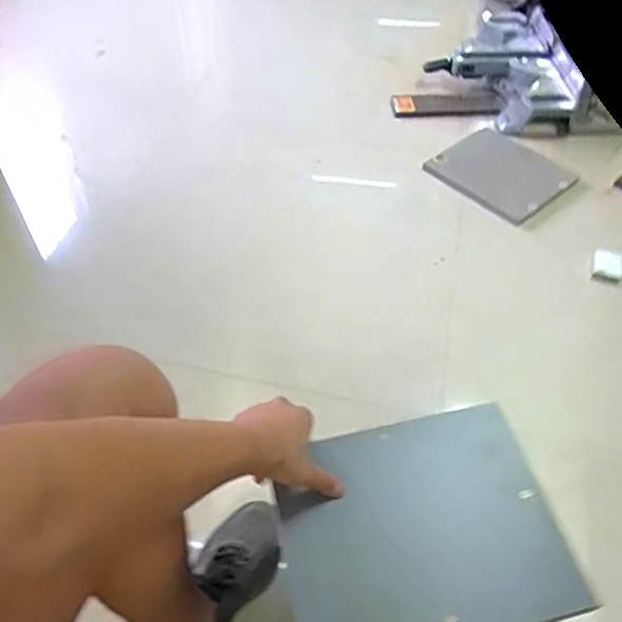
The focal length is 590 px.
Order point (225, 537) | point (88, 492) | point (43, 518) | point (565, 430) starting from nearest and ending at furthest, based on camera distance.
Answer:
point (43, 518)
point (88, 492)
point (225, 537)
point (565, 430)

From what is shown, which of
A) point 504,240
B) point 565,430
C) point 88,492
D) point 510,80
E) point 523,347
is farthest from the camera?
point 510,80

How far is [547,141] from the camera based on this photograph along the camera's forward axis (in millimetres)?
1582

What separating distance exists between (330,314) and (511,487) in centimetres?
62.4

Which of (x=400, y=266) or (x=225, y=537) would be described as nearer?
(x=225, y=537)

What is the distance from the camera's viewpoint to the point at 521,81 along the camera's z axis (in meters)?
1.696

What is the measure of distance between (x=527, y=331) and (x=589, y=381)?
0.490 ft

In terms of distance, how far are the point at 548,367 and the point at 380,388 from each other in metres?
0.332

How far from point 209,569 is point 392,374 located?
19.52 inches

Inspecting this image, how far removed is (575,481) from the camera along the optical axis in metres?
0.952

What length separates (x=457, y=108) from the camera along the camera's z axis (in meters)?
1.661

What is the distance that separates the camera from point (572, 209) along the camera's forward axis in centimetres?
139.3

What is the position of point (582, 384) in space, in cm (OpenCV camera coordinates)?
(51.1, 13.8, 111.3)

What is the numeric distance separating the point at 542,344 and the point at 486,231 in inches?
12.35

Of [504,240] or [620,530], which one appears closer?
[620,530]

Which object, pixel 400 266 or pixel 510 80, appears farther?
pixel 510 80

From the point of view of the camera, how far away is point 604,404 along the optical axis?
3.551 feet

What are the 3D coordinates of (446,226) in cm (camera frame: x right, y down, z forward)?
(31.2, -19.5, 136.2)

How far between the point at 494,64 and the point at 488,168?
462 mm

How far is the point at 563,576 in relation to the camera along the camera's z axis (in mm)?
582

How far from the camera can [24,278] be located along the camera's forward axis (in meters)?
1.684

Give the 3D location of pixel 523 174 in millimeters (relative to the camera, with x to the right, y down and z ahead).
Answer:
(521, -335, 1452)

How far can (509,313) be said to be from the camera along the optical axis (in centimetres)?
122.6
